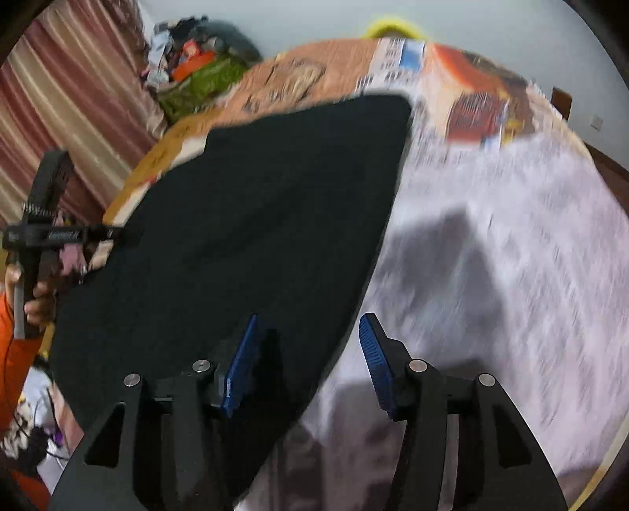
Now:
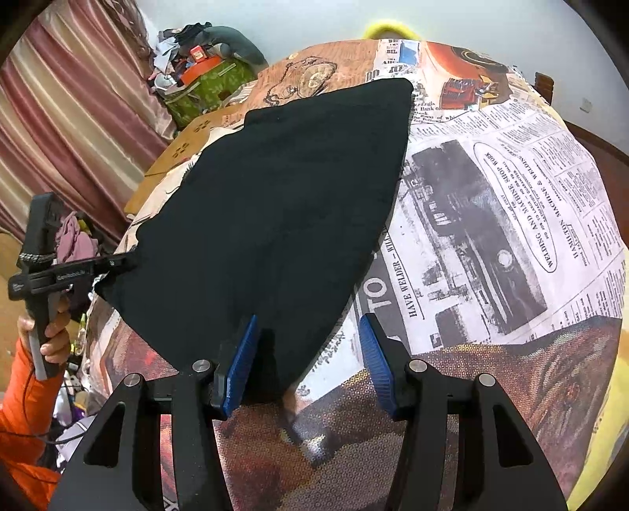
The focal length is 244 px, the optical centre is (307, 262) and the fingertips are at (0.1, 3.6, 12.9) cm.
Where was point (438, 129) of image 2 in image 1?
[439, 182]
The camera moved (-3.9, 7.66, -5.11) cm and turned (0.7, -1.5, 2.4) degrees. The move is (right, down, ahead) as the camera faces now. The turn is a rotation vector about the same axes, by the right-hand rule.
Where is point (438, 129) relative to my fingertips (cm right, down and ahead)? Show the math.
In image 1: (439, 182)
Lens distortion: too large to triangulate
Depth ≈ 20.3 cm
Right of the camera ≈ 13.9 cm
Down from the camera ≈ -14.1 cm
From the fingertips = (right, down, depth) − fingertips = (13.9, -14.1, 20.3) − (0.1, 3.6, 12.9) = (13.8, -17.7, 7.4) cm
Between the fingers? no
